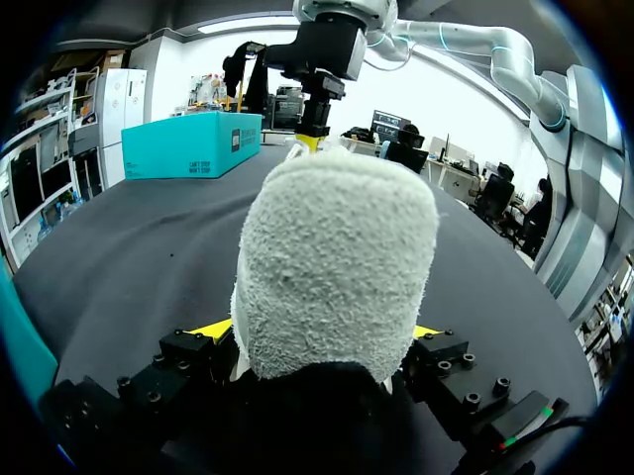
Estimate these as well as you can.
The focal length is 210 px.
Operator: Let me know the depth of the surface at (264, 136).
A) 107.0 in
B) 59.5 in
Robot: A) 107.0 in
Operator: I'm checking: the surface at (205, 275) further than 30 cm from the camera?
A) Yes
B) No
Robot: B) No
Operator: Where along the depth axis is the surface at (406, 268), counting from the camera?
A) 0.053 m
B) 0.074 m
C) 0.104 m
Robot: A) 0.053 m
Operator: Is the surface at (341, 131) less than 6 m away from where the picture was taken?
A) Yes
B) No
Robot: A) Yes
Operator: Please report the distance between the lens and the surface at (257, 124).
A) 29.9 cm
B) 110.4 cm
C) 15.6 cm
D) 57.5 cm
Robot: D) 57.5 cm
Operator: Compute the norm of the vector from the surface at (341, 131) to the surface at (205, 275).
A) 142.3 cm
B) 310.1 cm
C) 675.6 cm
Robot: B) 310.1 cm
